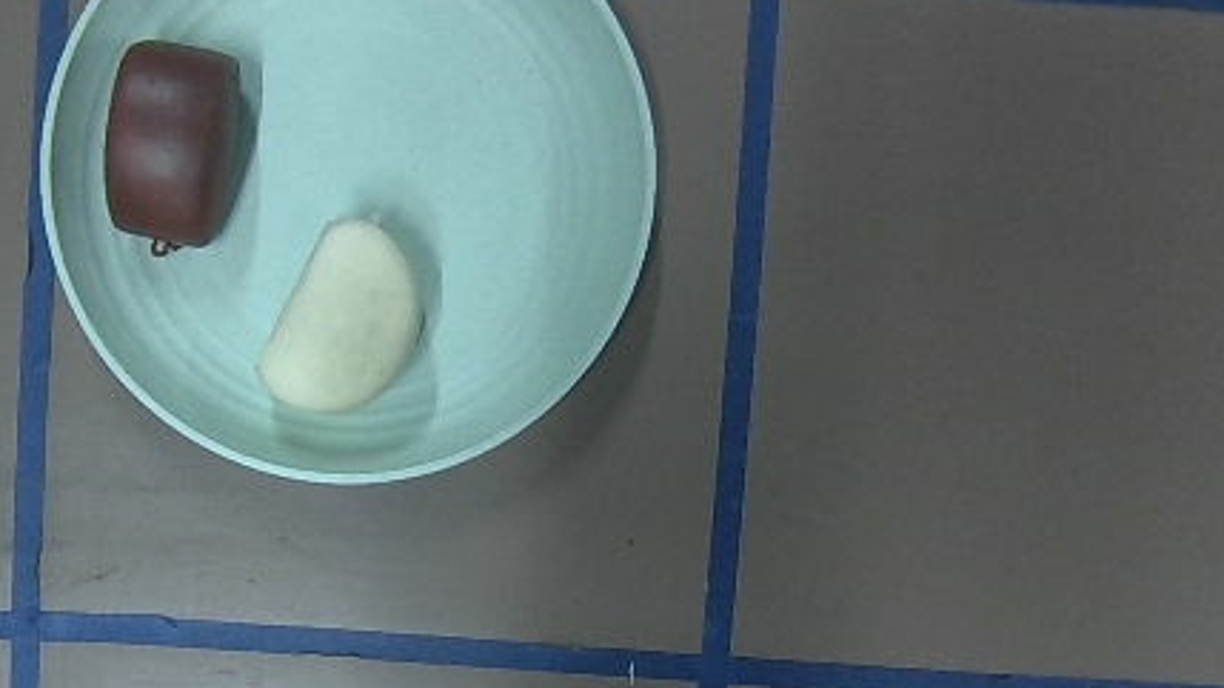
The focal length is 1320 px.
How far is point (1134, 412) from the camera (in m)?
0.455
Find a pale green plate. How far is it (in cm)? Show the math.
Pixel: (443, 87)
Endpoints: (44, 171), (654, 171)
Size in pixels = 654 - 44 = 610 px
Real size ≈ 19.9 cm
Distance from the camera = focal length * real size / size in pixels = 1320 * 19.9 / 610 = 43.1 cm
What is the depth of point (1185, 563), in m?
0.458
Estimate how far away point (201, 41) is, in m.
0.448
